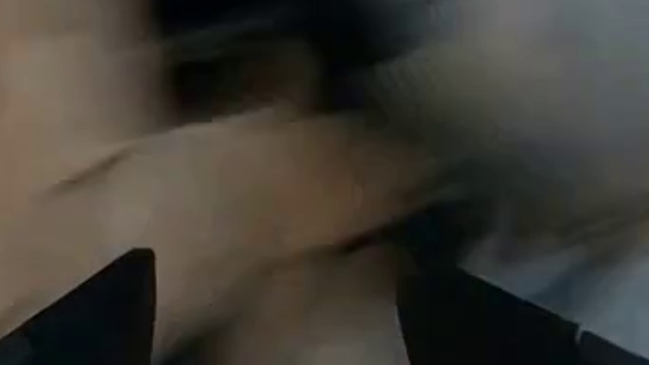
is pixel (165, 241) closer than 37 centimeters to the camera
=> Yes.
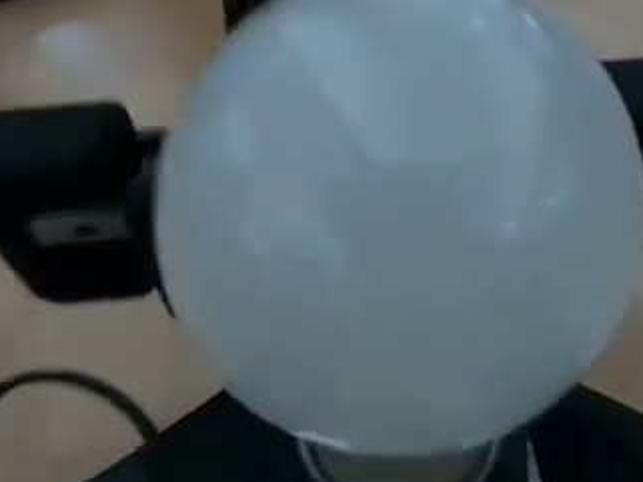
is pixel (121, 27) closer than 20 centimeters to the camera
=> No.
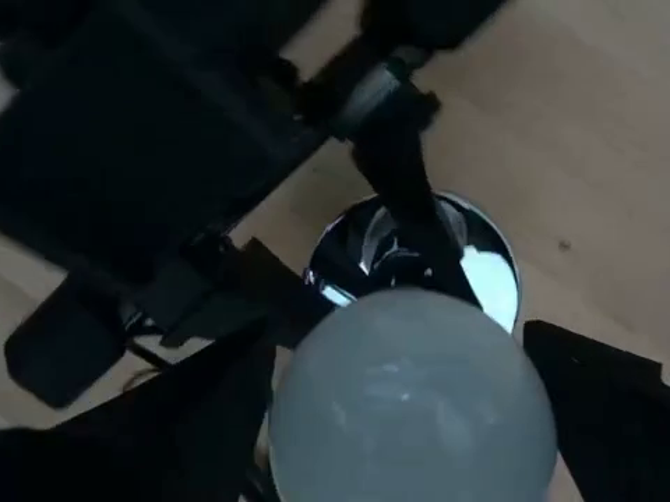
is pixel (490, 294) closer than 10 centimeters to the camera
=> No.
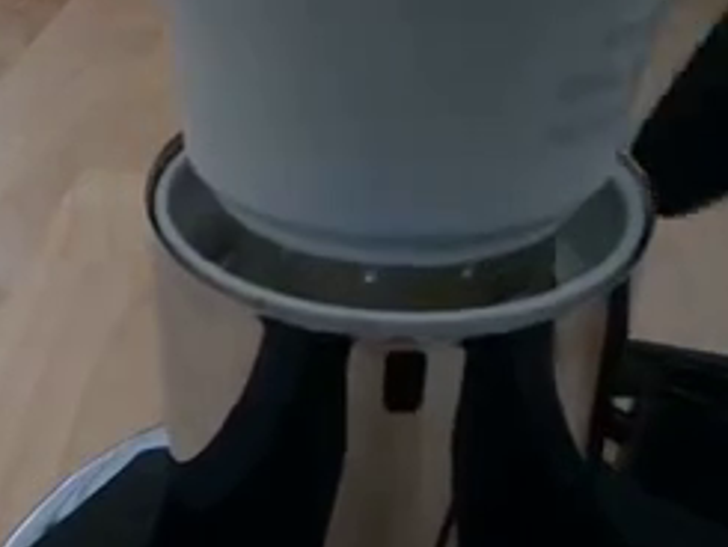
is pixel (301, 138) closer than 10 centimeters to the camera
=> Yes.
